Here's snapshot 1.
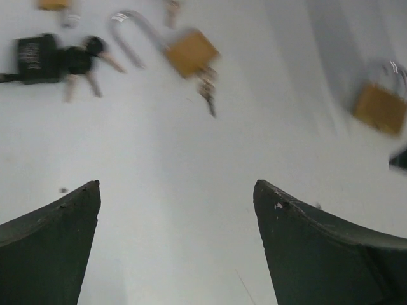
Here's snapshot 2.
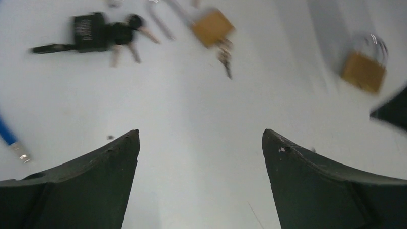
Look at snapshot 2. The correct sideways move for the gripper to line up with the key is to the left.
